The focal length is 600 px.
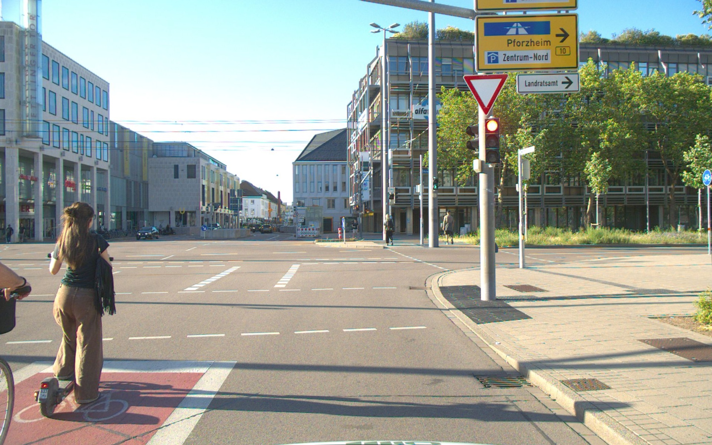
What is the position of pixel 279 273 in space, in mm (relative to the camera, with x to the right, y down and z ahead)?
(-2329, 1476, 17033)

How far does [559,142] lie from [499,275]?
46.4m

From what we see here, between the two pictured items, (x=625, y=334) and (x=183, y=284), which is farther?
(x=183, y=284)

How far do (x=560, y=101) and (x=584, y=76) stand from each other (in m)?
50.3

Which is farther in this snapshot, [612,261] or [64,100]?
[64,100]

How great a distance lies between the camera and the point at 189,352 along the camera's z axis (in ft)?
22.7

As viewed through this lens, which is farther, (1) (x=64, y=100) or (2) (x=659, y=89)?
(1) (x=64, y=100)

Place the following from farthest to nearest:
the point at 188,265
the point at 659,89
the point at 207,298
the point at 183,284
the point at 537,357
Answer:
the point at 659,89 > the point at 188,265 > the point at 183,284 > the point at 207,298 > the point at 537,357

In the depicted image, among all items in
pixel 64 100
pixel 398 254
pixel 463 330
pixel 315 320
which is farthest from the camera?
pixel 64 100

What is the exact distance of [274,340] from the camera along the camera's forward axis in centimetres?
758

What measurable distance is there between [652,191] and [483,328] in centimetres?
6903

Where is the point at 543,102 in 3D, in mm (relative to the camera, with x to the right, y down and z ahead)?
(18122, -11066, 59732)

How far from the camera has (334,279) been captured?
15270 millimetres

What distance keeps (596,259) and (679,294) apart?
1133cm

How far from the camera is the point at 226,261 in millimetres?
21399

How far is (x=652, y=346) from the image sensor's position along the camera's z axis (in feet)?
22.5

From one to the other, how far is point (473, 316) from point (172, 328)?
454 centimetres

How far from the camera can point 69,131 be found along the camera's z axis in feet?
238

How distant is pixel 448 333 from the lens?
8.11m

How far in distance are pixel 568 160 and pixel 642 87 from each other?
8995 millimetres

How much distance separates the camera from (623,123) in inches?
2243

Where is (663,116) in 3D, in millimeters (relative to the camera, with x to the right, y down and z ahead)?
(30540, -9861, 60679)

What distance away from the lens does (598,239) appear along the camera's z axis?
1184 inches
